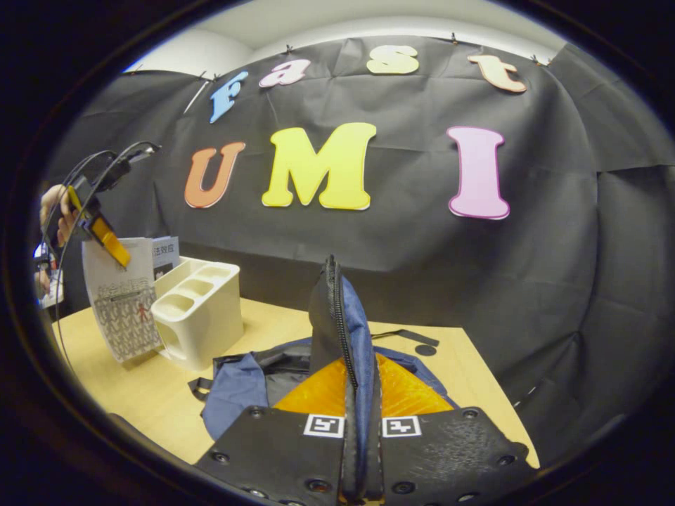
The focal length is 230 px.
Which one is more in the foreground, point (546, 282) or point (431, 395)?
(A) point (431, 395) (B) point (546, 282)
(A) point (431, 395)
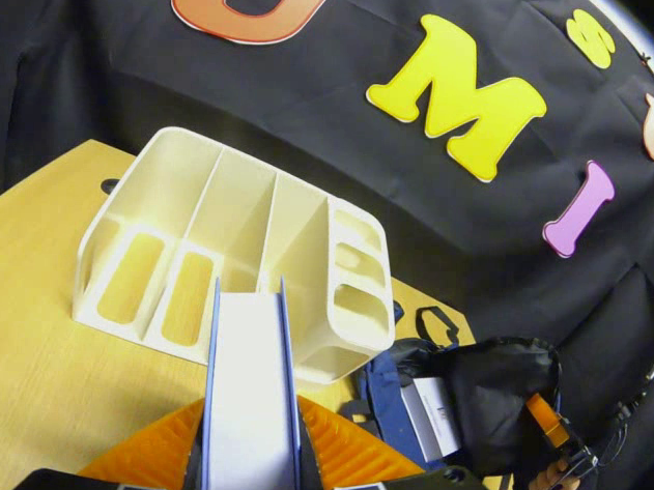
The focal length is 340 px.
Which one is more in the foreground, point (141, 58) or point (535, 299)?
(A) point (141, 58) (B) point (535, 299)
(A) point (141, 58)
